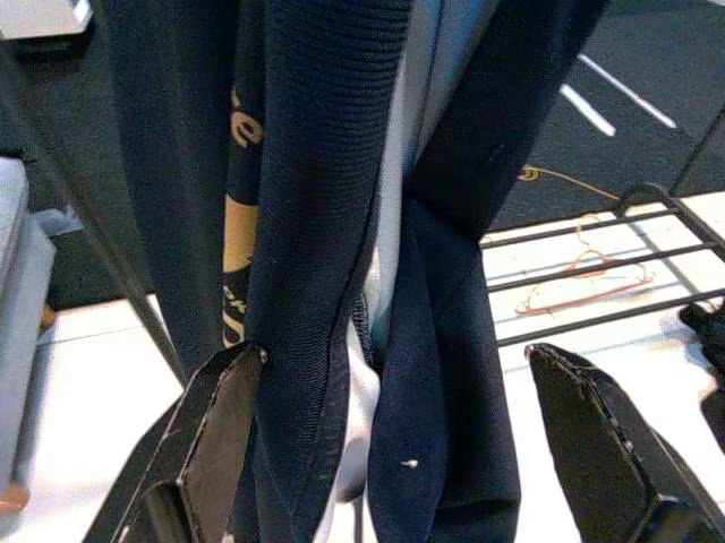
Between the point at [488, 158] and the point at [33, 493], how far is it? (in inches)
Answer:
37.6 inches.
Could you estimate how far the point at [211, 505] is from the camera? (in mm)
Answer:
78 millimetres.
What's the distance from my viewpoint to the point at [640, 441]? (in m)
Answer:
0.075 metres.
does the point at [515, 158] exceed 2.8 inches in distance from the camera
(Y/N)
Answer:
Y.
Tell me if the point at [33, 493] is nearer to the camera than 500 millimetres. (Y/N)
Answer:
N.
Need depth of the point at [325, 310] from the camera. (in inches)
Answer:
4.2 inches.
